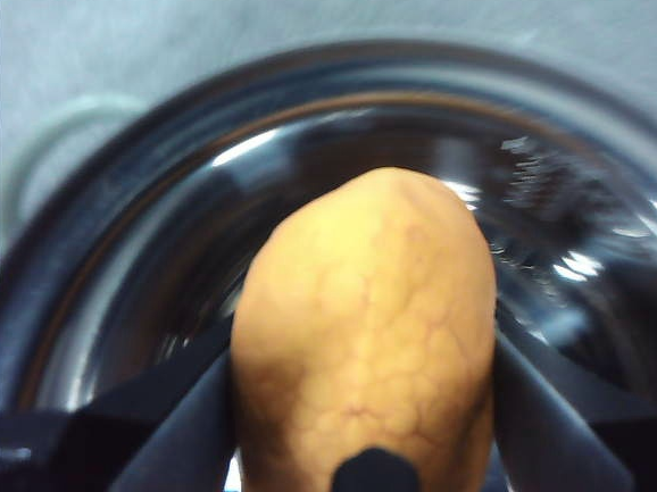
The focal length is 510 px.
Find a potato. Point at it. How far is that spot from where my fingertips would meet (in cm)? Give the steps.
Where the fingertips would meet: at (366, 316), depth ~ 13.4 cm
Potato: at (367, 332), depth ~ 8.8 cm
Forward = object depth - fingertip depth = 8.8 - 13.4 = -4.6 cm
Right of the fingertips ~ 0.0 cm
Down from the fingertips ~ -0.6 cm
Straight-line distance = sqrt(forward**2 + right**2 + down**2) = sqrt((-4.6)**2 + 0.0**2 + (-0.6)**2) = 4.6 cm
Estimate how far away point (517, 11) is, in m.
0.325
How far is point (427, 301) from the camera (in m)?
0.094
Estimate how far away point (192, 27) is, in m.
0.347
